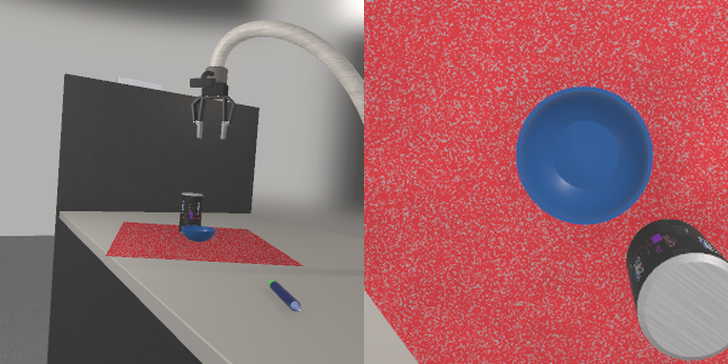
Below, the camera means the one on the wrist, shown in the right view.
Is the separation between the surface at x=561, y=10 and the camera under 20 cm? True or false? False.
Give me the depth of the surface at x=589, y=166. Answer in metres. 0.409 m or so.
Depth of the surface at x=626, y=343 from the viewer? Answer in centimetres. Close to 42.5 cm.
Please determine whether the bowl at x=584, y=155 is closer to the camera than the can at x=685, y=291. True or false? False.
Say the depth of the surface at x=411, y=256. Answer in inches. 17.1 in from the camera.
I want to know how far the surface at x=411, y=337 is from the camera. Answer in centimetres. 44.1 cm, roughly.
